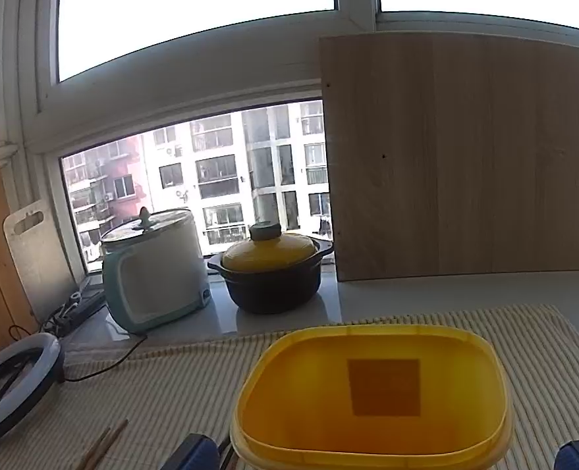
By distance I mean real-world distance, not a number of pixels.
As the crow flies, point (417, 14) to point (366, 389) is 642 millimeters.
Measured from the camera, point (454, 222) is 639 millimeters away.
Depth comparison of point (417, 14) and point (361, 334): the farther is point (417, 14).
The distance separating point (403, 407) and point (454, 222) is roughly 452 millimeters.
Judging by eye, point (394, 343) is 248 millimeters from the camera.
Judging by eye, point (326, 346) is 260 millimeters from the camera.
